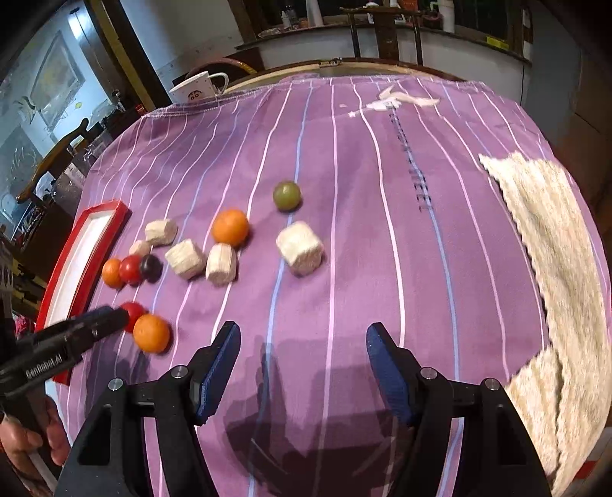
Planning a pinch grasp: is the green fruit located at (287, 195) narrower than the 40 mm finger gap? Yes
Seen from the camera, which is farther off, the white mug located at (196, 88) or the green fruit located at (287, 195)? The white mug
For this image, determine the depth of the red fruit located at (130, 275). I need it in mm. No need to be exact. 202 mm
